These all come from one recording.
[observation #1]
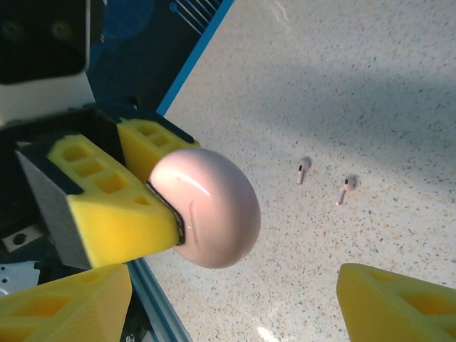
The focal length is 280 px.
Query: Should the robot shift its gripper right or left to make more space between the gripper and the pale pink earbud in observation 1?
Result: left
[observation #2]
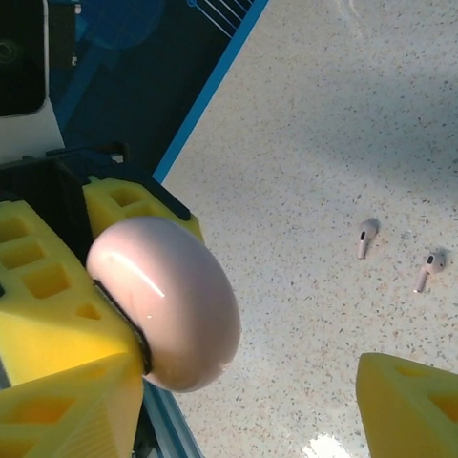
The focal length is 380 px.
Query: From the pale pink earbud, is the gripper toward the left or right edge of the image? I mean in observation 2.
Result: left
